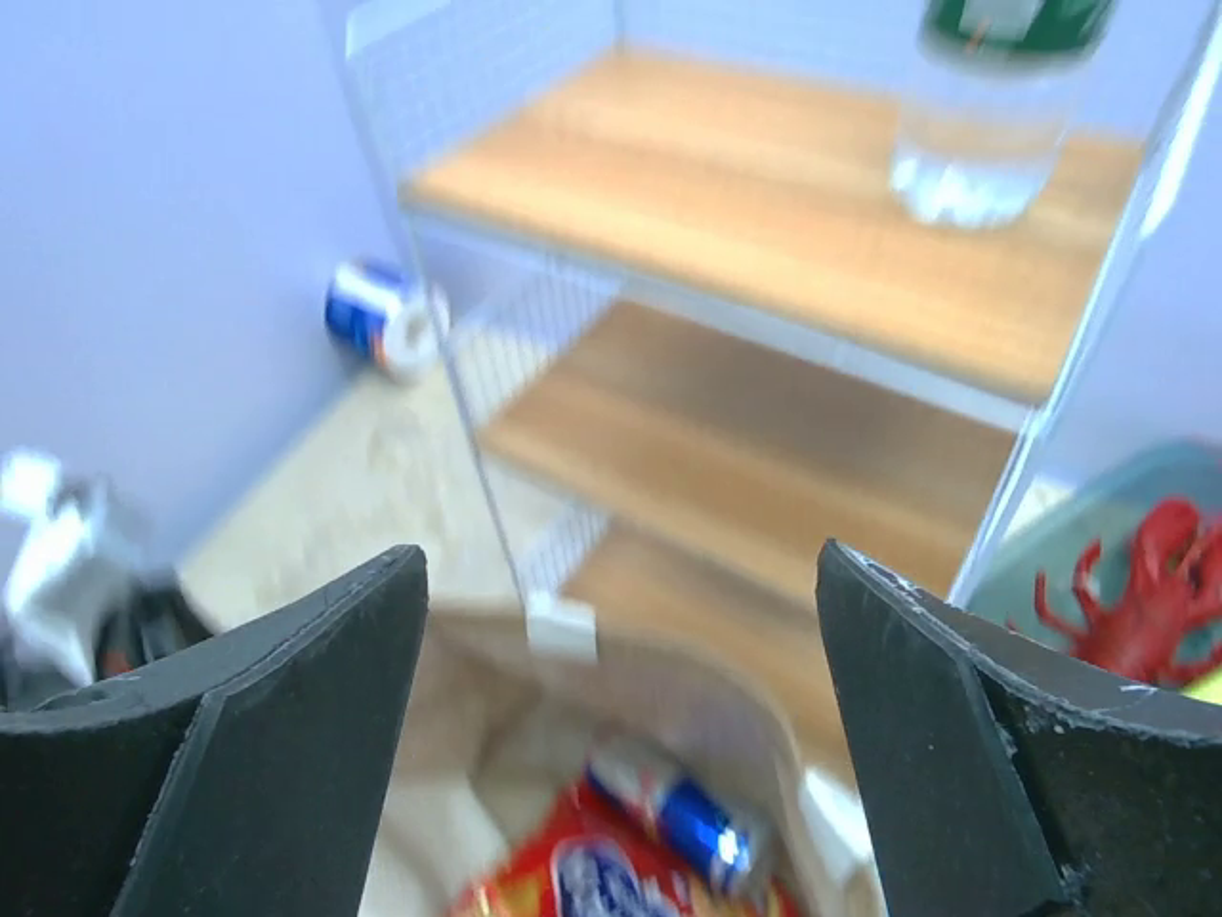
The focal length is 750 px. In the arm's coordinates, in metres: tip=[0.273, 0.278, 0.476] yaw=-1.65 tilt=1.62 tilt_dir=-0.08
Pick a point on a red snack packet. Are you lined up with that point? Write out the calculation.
Red snack packet: pixel (587, 864)
Where the gripper would land if lowered vertically: (639, 677)
Offset right in the picture ≈ -0.055 m
Offset up in the picture ≈ 0.038 m, ignoring height (the point only appears below the landing spot because of the viewpoint)
Picture right, in the arm's axes = (cos(yaw), sin(yaw)) = (cos(-1.65), sin(-1.65)) = (-0.079, -0.997)
Picture up, in the arm's axes = (-sin(yaw), cos(yaw)) = (0.997, -0.079)
Move = offset right · picture right + offset up · picture up = -0.055 · (-0.079, -0.997) + 0.038 · (0.997, -0.079) = (0.042, 0.052) m
Target = tip + move = (0.273, 0.278) + (0.042, 0.052) = (0.315, 0.330) m
Distance to move = √(0.042² + 0.052²) = 0.067 m
Lined up (within 0.02 m)? 0.067 ≥ 0.02, so no
